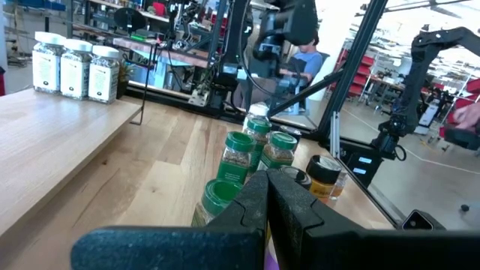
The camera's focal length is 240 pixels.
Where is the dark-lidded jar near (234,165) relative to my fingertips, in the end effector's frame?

left: 2.2 cm, then down: 10.4 cm, then forward: 22.1 cm

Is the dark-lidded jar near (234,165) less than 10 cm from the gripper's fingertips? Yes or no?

no

